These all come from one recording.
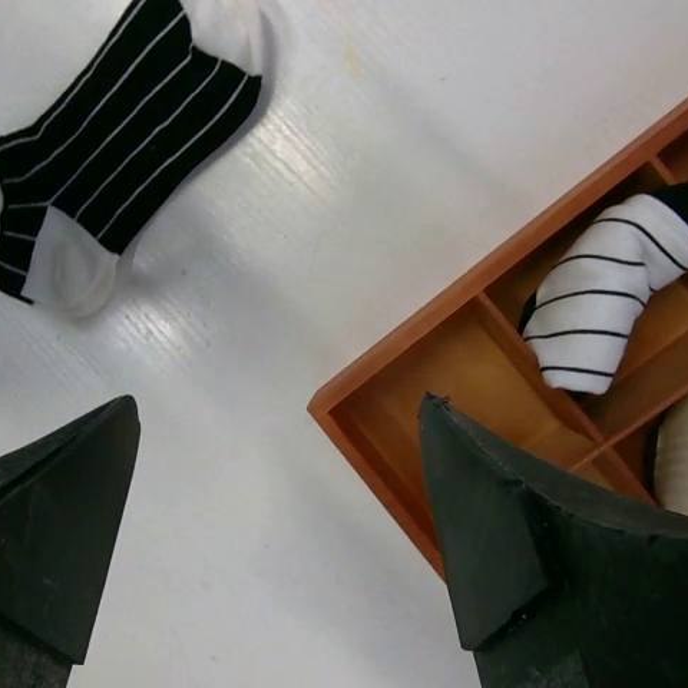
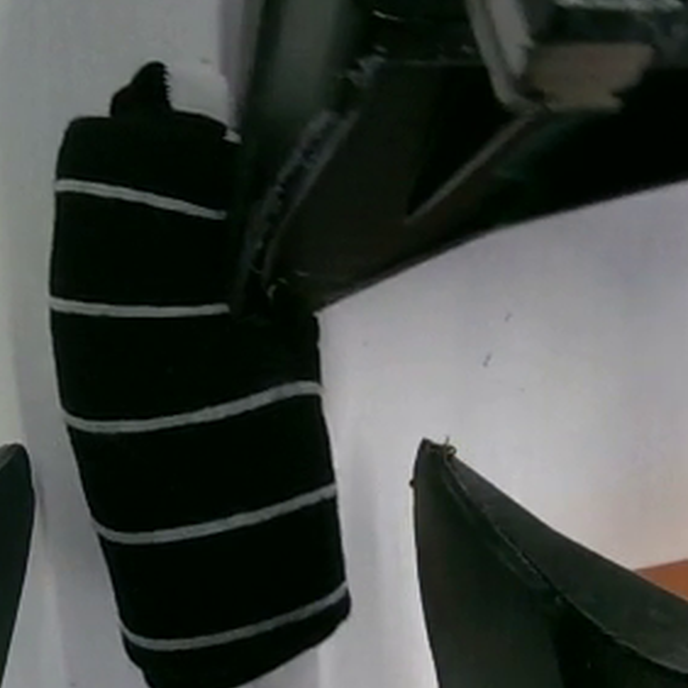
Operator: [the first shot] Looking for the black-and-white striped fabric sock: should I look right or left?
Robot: Right
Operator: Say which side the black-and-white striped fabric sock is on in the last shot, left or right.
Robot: Left
